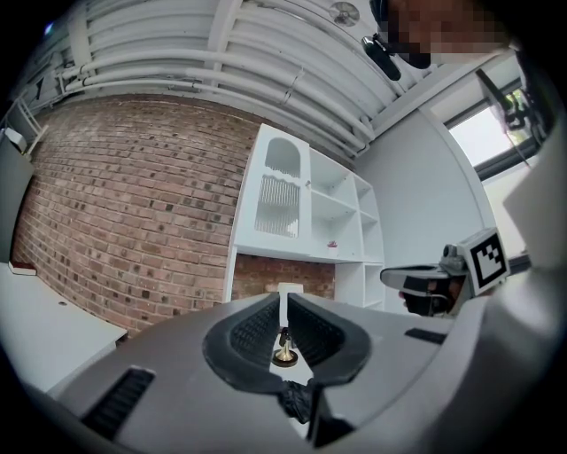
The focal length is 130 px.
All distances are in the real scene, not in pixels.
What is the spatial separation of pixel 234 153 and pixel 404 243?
156.2 centimetres

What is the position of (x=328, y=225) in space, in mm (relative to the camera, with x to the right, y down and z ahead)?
(336, -4, 966)

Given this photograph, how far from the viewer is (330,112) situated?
1.208m

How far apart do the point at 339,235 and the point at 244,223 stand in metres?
0.686

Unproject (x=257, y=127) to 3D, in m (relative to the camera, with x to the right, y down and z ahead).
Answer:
(-0.226, -0.880, 1.025)

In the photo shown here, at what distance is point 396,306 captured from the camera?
2.827ft

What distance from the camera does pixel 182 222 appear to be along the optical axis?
61.7 centimetres

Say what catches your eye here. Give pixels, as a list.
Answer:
- umbrella (298,401)

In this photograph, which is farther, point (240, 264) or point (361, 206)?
point (361, 206)

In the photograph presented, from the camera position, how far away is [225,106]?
938mm

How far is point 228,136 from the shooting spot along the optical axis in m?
0.868

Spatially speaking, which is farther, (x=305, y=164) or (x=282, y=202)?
(x=305, y=164)

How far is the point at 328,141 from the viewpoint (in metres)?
1.335

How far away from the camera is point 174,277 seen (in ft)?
1.761

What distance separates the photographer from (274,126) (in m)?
1.125

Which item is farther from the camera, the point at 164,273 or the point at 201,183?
the point at 201,183

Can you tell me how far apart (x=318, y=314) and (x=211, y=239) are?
72.2 centimetres

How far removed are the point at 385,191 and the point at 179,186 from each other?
174.9cm
